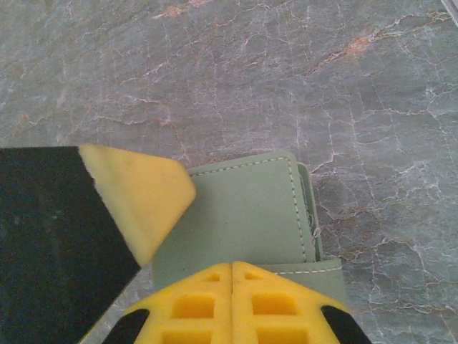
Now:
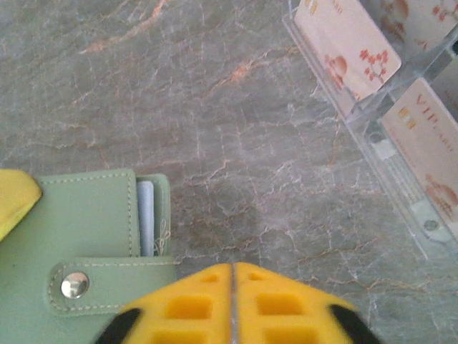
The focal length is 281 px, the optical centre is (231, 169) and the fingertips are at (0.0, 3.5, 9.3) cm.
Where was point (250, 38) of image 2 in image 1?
[375, 1]
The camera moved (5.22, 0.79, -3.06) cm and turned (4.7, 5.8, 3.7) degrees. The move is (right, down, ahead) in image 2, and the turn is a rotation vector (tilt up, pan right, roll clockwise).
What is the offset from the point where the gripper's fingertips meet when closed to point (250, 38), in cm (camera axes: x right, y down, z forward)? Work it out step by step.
In image 1: (375, 1)
Lens distortion: small
Corrected for the turn = (375, 1) rotated by (-4.7, -5.8, -3.7) degrees = (326, 30)
Disparity in x = 326 - 250 = 76 px
Pixels from centre = 326 - 231 = 95 px
Depth = (focal length × move right - pixels from centre × move ahead) / disparity = (281 × 5.22 - 95 × (-3.06)) / 76 = (1466.82 - (-290.7)) / 76 = 1757.52 / 76 = 23.1 cm
Right of the camera = (x - centre x) × depth / focal length = (250 - 231) × 23.1 / 281 = 1.6 cm
Down from the camera = (y - centre y) × depth / focal length = (38 - 169) × 23.1 / 281 = -10.8 cm
Offset = (right, down, depth) - fingertips = (1.6, -10.8, 23.1) - (0.0, 3.5, 9.3) = (1.6, -14.3, 13.8) cm
Between the fingers? no
